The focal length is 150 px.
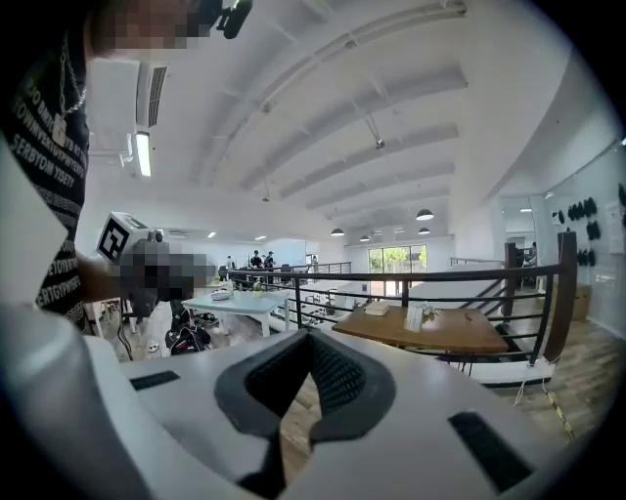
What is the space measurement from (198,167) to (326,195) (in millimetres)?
4290

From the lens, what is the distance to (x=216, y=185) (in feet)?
12.057

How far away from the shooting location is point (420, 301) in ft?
3.631

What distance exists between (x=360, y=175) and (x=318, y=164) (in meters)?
1.389

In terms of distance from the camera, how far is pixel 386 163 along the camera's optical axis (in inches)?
137.14

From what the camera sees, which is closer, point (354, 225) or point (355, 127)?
point (355, 127)

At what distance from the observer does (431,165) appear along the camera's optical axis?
322.7 cm

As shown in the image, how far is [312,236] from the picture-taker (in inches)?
227.73

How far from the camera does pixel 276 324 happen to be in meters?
2.321

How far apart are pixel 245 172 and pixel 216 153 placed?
1184 millimetres

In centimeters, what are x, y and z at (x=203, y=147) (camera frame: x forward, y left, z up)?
(211.9, 211.1, 207.7)

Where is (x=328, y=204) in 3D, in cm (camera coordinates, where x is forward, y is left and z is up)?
(563.4, -61.4, 196.8)

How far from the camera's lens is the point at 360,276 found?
1484mm

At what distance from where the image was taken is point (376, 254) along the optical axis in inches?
237.95

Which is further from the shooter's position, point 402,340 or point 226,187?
point 226,187

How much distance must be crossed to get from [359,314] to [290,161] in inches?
136.13

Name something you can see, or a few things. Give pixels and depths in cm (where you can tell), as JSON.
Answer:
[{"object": "card stand", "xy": [415, 318], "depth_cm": 72.3}, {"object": "table", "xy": [469, 337]}]

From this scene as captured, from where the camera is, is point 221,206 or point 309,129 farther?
point 221,206
